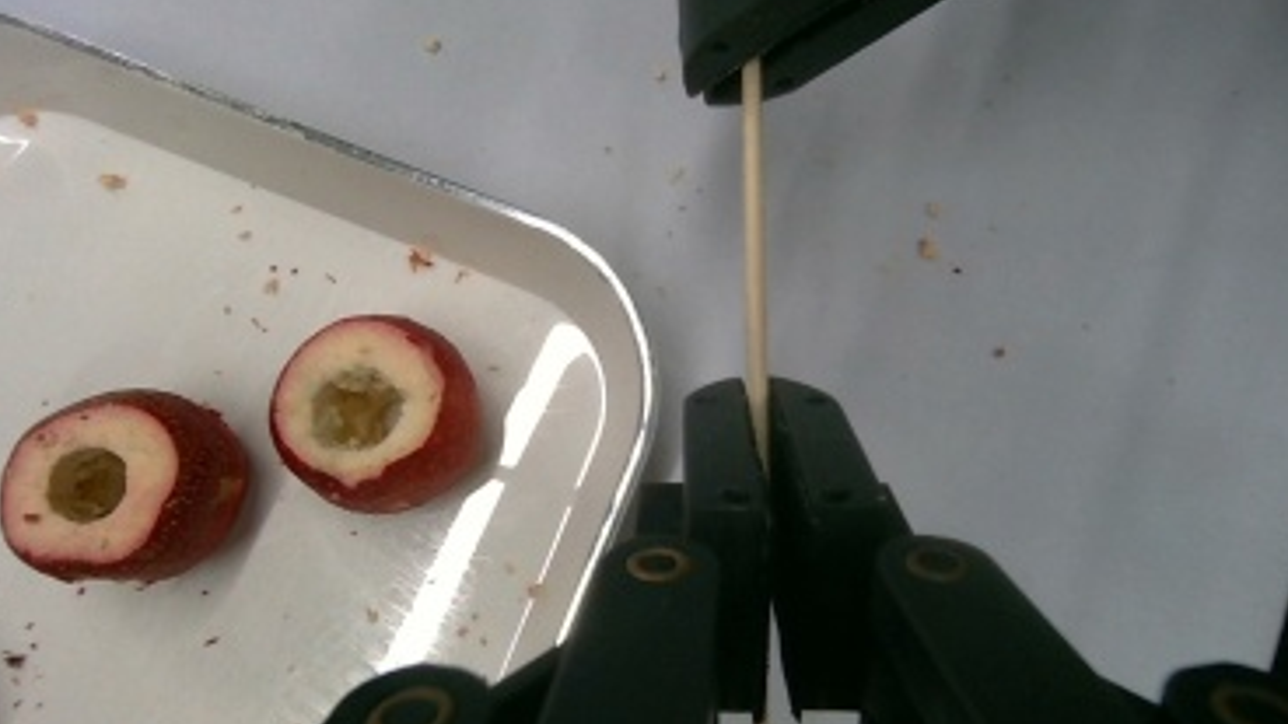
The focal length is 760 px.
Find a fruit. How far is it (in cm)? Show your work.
Pixel: (372, 410)
Edge pixels: (271, 414), (481, 414)
Size in pixels = 481 - 271 = 210 px
Actual size ~ 3.0 cm
Depth = focal length * actual size / size in pixels = 760 * 3.0 / 210 = 10.9 cm
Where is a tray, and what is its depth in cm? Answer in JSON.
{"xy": [166, 232], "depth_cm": 13.6}
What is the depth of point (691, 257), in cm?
14.1
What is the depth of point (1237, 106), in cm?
14.7
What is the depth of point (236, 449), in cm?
12.4
